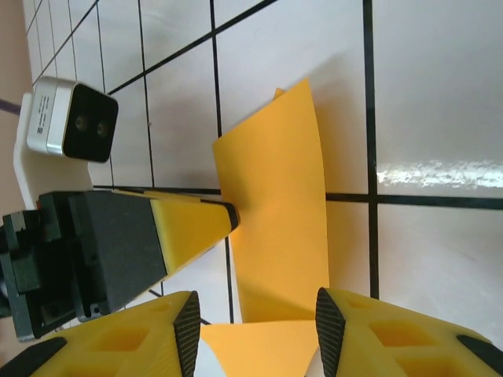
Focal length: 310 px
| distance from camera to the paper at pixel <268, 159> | 6.3 in |
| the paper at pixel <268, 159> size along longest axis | 4.2 in |
